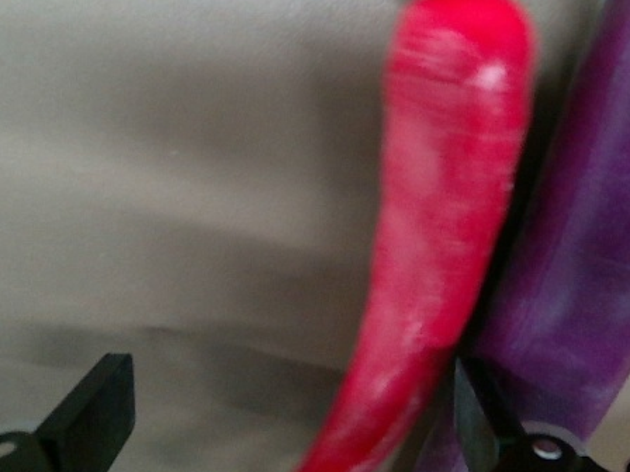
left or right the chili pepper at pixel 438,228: right
